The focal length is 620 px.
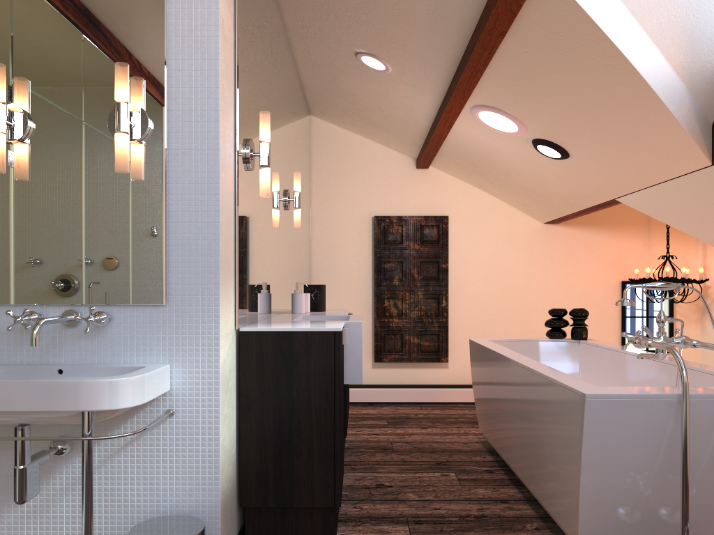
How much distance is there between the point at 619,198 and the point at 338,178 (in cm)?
243

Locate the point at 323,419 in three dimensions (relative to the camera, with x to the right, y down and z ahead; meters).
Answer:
(-0.12, 0.46, 2.22)

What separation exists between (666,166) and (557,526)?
6.01 ft

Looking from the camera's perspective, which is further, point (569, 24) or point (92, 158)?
point (569, 24)

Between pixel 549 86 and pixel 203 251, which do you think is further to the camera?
pixel 549 86

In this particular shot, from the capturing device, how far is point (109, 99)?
196 cm

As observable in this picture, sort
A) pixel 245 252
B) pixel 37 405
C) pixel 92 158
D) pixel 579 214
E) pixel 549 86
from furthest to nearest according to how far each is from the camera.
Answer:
1. pixel 579 214
2. pixel 549 86
3. pixel 245 252
4. pixel 92 158
5. pixel 37 405

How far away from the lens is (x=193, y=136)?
1.97 metres

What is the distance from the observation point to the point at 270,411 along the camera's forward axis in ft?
7.29

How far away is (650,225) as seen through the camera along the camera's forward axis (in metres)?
5.42

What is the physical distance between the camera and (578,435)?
2051 mm

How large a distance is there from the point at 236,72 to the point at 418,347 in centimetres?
354

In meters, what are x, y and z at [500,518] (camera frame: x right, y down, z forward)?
(0.62, 0.98, 2.67)

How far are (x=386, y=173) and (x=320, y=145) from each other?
63 cm

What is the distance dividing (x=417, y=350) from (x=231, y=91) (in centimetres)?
357

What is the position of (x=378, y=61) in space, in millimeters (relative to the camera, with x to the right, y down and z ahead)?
(122, -1327, 3553)

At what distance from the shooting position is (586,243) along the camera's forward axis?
5.41 m

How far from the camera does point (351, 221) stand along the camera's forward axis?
5.43 m

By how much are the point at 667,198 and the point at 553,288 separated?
2111 mm

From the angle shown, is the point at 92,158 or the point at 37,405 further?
the point at 92,158

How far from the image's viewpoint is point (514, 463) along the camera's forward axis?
3.02 m

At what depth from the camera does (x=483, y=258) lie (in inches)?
213

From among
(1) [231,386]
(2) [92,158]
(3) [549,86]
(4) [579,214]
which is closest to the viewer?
(2) [92,158]
